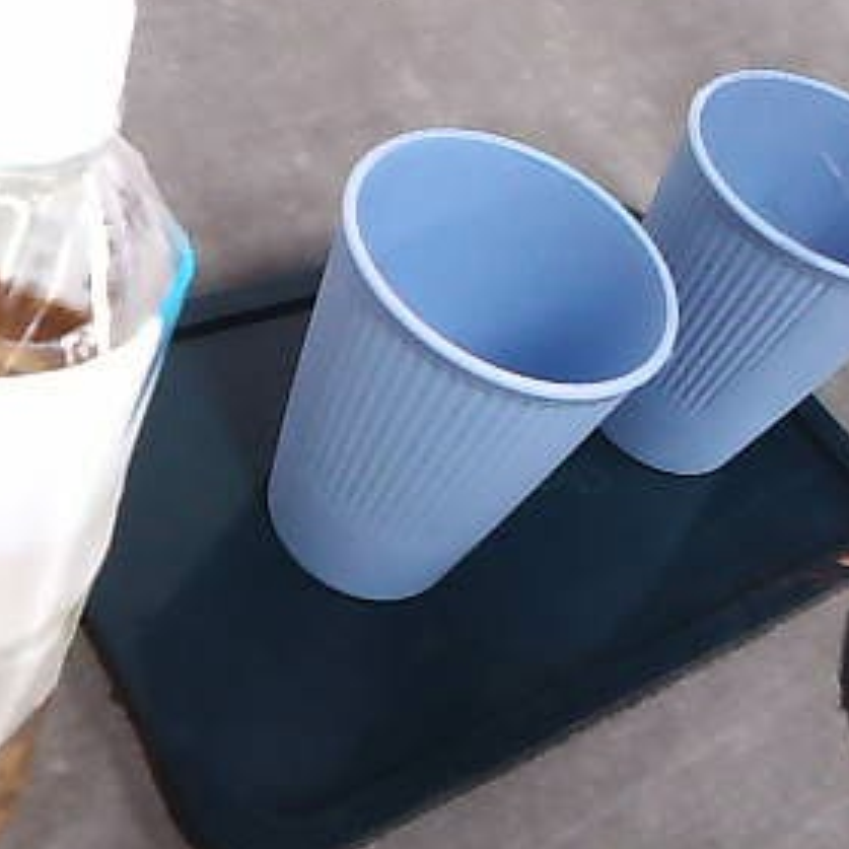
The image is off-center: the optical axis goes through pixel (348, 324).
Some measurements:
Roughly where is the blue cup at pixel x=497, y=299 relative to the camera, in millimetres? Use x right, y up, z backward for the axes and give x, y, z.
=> (40, 7, -367)
